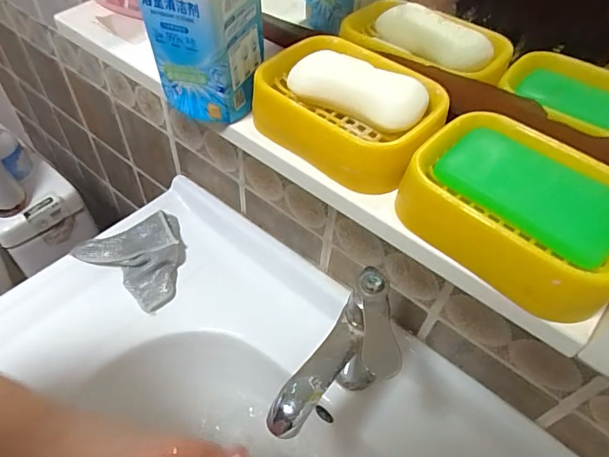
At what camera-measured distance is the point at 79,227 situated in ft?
2.796

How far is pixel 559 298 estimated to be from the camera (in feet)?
0.713

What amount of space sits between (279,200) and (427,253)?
0.335 m

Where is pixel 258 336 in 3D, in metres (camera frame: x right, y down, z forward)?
(-0.062, 0.143, 0.576)

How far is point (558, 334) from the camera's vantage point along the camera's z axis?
0.231 meters

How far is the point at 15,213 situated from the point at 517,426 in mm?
831

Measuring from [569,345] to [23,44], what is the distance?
101.7 centimetres

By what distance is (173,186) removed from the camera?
0.720 m

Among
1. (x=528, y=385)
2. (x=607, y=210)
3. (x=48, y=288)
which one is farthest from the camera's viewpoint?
(x=48, y=288)

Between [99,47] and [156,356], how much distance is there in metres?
0.408

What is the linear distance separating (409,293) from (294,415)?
194mm

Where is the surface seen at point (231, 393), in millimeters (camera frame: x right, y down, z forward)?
(-106, 241, 626)

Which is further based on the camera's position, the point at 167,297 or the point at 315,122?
the point at 167,297

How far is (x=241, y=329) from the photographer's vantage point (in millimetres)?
580

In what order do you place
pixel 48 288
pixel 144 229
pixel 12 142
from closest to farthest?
pixel 48 288 → pixel 144 229 → pixel 12 142

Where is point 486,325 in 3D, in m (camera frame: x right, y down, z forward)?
(0.182, 0.098, 0.443)

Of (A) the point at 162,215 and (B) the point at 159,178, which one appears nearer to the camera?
(A) the point at 162,215

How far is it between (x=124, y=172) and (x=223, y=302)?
1.523ft

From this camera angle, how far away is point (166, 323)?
1.915ft

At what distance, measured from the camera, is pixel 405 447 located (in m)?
0.545

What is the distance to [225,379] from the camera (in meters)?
0.623

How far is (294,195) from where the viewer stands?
0.541 m

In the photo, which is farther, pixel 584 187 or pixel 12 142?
pixel 12 142
